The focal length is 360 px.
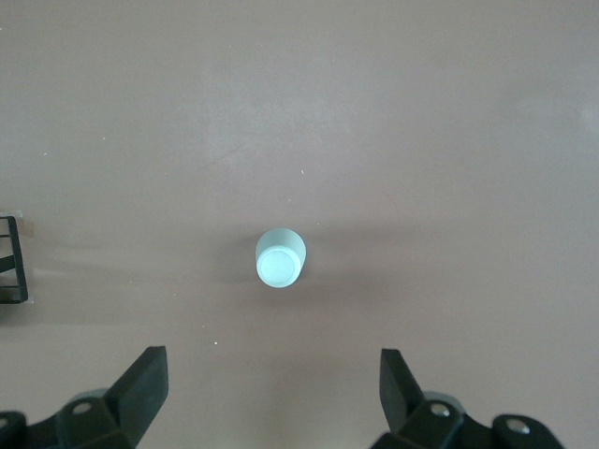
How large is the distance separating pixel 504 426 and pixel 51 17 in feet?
2.13

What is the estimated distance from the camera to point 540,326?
572mm

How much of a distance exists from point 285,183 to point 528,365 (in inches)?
19.23

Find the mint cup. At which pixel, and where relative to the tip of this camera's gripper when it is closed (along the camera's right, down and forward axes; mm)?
(278,258), offset (-19, -18, 297)

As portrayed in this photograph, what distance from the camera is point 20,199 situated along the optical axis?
526 mm

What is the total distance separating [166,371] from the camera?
0.16 meters

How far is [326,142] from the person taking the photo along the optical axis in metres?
0.52

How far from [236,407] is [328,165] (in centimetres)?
41.5

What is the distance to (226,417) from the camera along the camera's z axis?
0.59 meters

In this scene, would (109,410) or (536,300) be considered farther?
(536,300)

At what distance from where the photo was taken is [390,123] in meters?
0.52

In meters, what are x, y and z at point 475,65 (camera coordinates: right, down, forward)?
(0.245, -0.227, 0.506)

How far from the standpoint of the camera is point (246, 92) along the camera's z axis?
0.51m

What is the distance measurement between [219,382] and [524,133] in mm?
600

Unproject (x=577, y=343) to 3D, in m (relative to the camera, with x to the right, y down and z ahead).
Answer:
(0.444, 0.190, 0.577)

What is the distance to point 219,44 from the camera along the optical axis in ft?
1.63

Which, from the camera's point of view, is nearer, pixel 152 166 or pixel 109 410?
pixel 109 410

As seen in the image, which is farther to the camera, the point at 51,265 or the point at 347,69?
the point at 51,265
